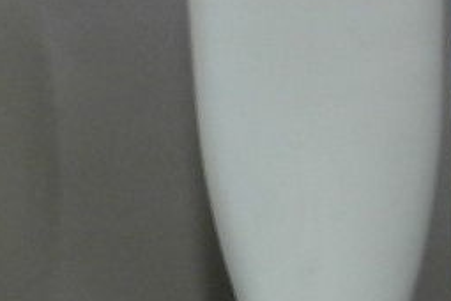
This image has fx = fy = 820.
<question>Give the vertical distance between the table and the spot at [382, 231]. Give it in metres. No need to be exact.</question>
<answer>0.20 m</answer>
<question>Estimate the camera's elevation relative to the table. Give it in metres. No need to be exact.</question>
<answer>0.32 m</answer>
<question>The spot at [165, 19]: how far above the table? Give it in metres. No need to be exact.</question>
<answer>0.00 m</answer>
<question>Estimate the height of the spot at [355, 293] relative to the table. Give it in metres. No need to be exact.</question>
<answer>0.21 m</answer>
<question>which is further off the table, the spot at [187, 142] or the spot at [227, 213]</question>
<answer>the spot at [227, 213]</answer>
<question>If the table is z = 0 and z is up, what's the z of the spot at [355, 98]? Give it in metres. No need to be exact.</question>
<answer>0.21 m</answer>
